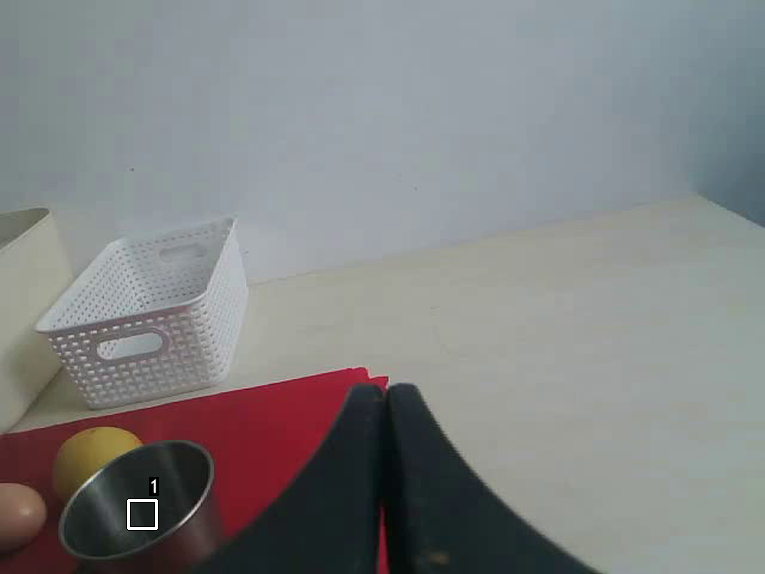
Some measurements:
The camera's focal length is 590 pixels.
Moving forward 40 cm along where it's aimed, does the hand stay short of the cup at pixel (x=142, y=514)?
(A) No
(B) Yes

(A) No

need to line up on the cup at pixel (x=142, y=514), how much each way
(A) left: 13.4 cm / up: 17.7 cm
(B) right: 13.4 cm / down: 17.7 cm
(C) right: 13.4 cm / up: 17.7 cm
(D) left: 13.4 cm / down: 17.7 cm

(D) left: 13.4 cm / down: 17.7 cm

